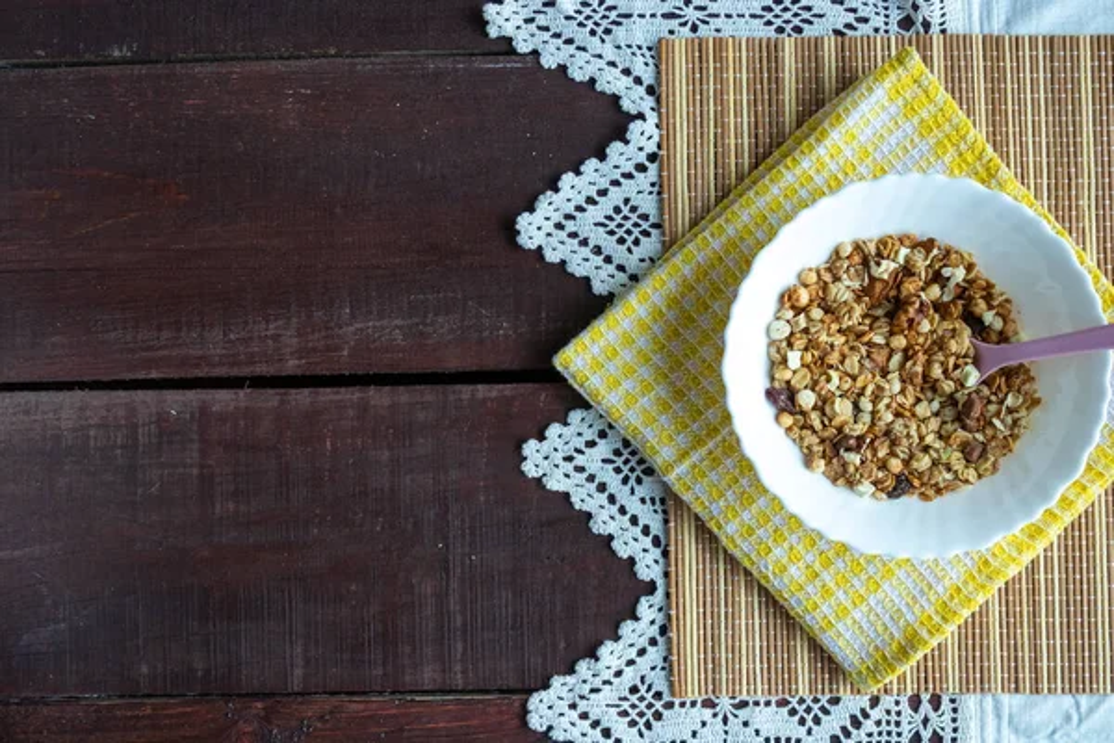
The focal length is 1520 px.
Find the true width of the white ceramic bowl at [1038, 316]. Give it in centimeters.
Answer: 17.0 cm
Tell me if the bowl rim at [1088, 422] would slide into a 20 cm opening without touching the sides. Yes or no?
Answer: yes
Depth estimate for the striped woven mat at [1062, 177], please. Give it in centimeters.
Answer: 73.2 cm
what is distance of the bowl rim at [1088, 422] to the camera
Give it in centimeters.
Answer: 66.1 cm
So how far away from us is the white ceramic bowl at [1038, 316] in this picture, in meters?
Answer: 0.680 m
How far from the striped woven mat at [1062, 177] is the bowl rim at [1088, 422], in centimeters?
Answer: 13.6 cm
